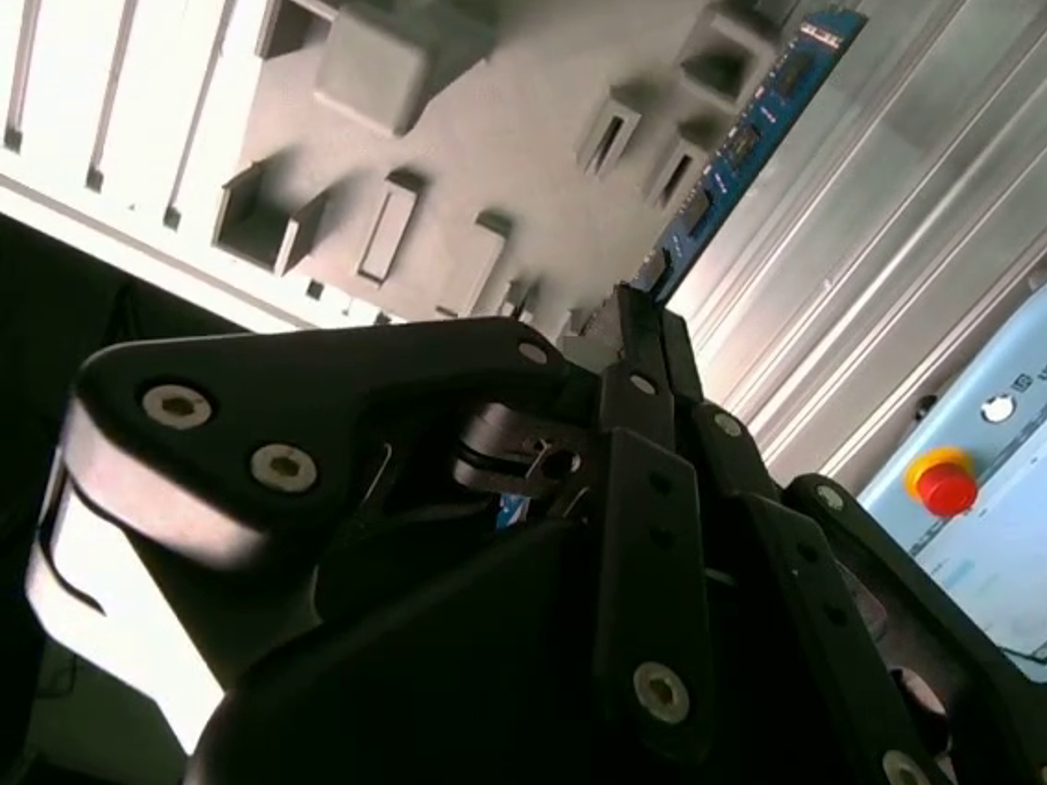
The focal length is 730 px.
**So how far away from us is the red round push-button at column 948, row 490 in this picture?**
0.385 metres

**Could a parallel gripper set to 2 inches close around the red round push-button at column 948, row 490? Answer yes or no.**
yes

